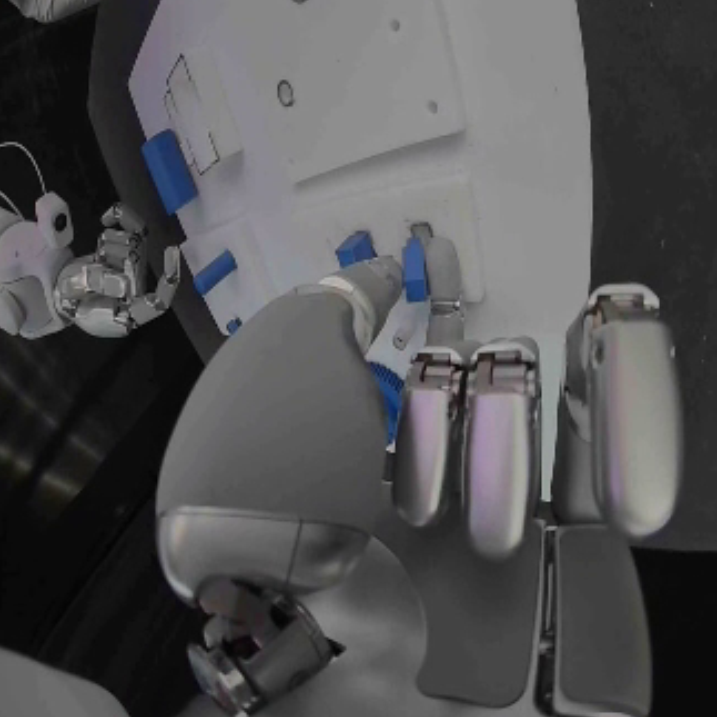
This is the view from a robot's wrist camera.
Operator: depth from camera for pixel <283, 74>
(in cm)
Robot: 12.4 cm
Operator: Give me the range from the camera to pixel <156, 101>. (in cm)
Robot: 20.9 cm
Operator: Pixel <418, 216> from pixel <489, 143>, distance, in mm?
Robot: 42 mm
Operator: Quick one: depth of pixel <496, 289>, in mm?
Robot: 136 mm
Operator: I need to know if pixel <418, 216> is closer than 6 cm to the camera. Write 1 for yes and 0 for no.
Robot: 0
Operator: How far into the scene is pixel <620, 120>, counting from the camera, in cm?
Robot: 6.9 cm
